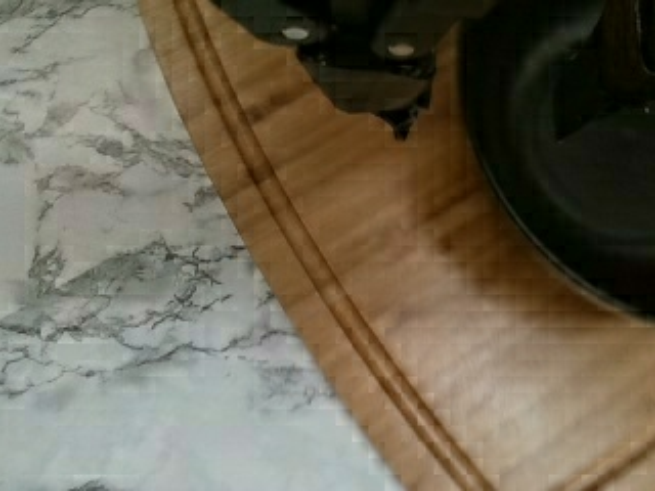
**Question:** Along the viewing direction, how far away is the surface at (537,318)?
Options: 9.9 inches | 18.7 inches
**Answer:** 9.9 inches

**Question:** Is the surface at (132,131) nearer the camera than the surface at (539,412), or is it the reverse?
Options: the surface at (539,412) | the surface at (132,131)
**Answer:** the surface at (539,412)

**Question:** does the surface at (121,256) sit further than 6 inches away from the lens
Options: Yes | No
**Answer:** Yes

